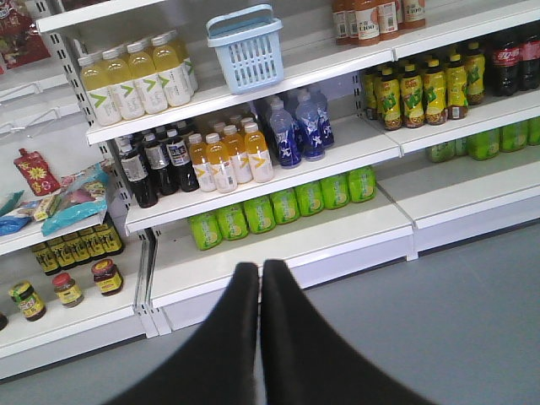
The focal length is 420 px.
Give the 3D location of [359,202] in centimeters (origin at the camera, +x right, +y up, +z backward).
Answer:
(36.9, -5.9, -154.4)

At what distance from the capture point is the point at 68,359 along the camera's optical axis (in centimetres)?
141.3

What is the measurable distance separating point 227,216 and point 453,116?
0.817 metres

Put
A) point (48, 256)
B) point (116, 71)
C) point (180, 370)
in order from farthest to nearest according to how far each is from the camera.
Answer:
point (48, 256), point (116, 71), point (180, 370)

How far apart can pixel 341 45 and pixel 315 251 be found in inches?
26.84

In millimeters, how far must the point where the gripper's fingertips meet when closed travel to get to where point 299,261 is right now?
1251

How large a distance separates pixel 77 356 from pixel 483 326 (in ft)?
4.153

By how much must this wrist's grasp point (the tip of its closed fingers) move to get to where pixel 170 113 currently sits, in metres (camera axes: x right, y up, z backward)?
(-0.246, 0.230, -1.027)

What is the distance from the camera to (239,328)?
0.268 ft

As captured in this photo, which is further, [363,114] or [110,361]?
[363,114]

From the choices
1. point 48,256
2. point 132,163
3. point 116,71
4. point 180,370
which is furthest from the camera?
point 48,256

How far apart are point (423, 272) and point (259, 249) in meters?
0.549

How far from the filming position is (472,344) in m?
1.096

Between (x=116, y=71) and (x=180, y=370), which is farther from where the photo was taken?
(x=116, y=71)

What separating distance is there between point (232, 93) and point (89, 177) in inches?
24.24

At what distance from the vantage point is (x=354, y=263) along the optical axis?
4.620 feet

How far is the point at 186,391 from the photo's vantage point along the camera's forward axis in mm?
61

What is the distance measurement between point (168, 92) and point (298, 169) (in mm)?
464

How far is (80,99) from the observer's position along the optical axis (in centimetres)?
139.8

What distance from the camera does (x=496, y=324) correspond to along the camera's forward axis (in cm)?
113.0

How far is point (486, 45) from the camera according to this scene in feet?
4.659

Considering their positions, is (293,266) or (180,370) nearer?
(180,370)

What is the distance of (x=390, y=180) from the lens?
1.621 metres

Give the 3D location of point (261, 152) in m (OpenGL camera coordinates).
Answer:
(0.006, 0.102, -1.254)

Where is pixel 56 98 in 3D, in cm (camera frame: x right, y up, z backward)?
(-68.1, 29.4, -140.2)

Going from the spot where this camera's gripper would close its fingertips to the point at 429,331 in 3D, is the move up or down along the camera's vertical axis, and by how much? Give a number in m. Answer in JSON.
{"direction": "down", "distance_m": 0.368}

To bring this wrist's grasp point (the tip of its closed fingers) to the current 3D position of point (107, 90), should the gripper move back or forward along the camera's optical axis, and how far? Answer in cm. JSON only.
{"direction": "forward", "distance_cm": 100.1}
